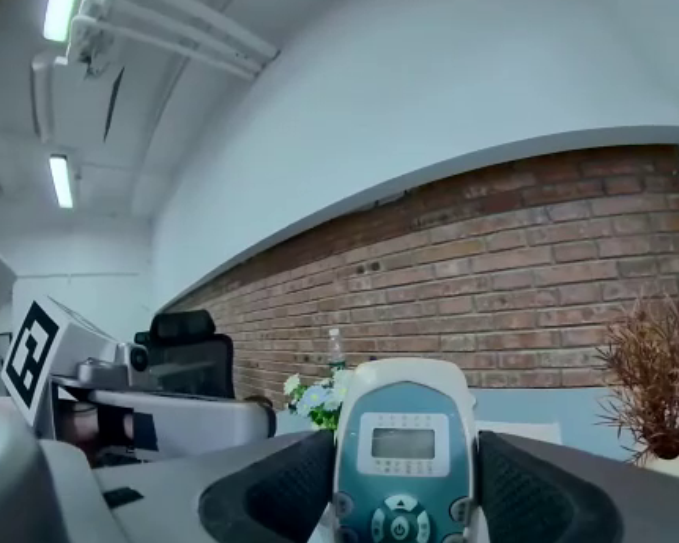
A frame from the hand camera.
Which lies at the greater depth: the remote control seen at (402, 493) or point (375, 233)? Point (375, 233).
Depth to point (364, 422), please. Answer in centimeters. Approximately 8.2 cm.
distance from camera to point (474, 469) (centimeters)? Approximately 5.8 cm.
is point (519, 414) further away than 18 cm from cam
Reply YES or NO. YES.
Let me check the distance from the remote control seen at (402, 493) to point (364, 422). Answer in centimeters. Approximately 3.1 cm.
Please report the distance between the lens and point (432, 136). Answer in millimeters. Approximately 640 mm.
